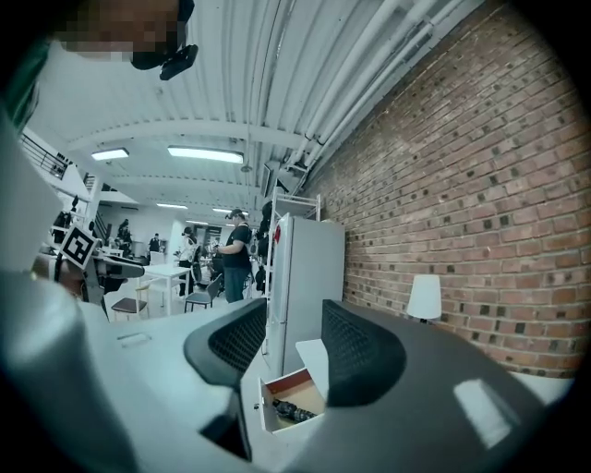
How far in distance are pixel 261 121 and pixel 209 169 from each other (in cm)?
178.2

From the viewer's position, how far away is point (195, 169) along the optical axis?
8.606 ft

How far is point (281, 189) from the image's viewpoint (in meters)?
2.366

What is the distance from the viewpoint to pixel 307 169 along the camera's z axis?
1999 millimetres

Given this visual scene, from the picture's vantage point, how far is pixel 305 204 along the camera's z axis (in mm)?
1757

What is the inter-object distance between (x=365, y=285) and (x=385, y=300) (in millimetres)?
214

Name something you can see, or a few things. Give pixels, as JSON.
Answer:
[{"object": "drawer", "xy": [278, 393]}, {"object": "umbrella", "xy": [288, 411]}]

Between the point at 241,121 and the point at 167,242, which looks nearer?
the point at 241,121

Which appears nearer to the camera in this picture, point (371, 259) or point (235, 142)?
point (371, 259)

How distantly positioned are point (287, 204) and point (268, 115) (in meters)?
1.221

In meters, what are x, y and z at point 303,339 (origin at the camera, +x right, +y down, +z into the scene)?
(0.088, 0.864, 0.958)

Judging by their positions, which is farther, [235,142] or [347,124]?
[235,142]

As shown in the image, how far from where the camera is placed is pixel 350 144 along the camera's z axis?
129.0 centimetres

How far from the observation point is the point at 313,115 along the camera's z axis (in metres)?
1.424

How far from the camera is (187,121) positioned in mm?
1348

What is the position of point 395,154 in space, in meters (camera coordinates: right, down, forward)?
(0.723, -0.542, 0.771)

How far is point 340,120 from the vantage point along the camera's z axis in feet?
3.610

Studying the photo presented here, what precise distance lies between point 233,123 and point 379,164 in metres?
1.863
